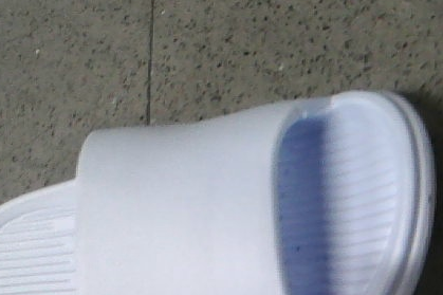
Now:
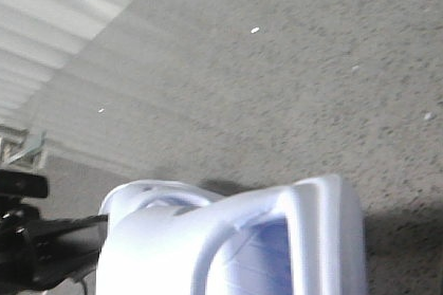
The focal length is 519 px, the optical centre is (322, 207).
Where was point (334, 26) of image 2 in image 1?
[11, 8]
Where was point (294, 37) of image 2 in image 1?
out of view
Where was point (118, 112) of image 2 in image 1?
out of view
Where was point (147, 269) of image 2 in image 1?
out of view
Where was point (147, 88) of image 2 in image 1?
out of view
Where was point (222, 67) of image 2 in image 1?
out of view
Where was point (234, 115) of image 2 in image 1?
out of view
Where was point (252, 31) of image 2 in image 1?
out of view
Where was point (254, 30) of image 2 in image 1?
out of view
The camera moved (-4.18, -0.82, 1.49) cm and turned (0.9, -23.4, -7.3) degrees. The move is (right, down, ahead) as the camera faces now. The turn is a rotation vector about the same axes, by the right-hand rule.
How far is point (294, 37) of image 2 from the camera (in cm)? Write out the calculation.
Match in image 1: out of view, so can't triangulate
Depth by eye: about 42.4 cm
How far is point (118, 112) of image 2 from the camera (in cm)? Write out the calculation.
Match in image 1: out of view, so can't triangulate
Depth by eye: about 74.5 cm
